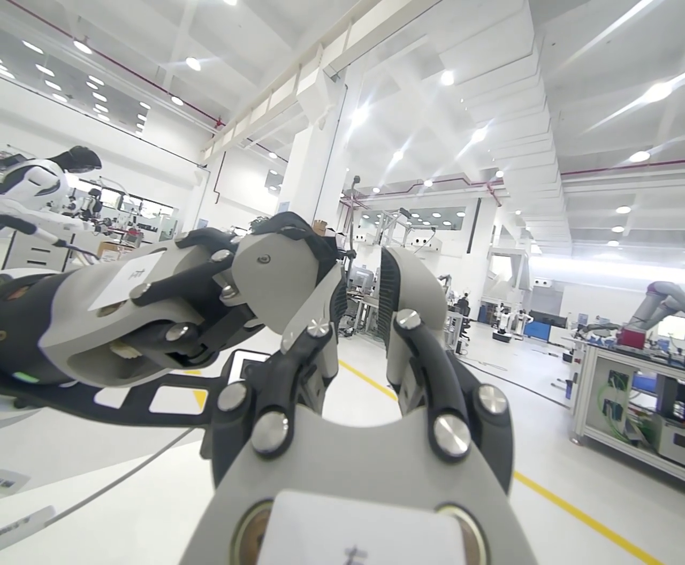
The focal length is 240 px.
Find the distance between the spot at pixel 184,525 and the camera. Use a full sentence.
The spot at pixel 184,525 appears at a camera distance of 31.8 centimeters.
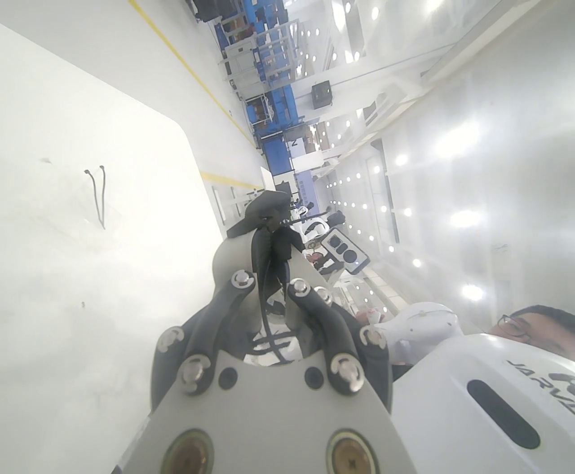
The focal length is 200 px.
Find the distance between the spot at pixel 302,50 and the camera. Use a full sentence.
The spot at pixel 302,50 appears at a camera distance of 522.3 centimeters.
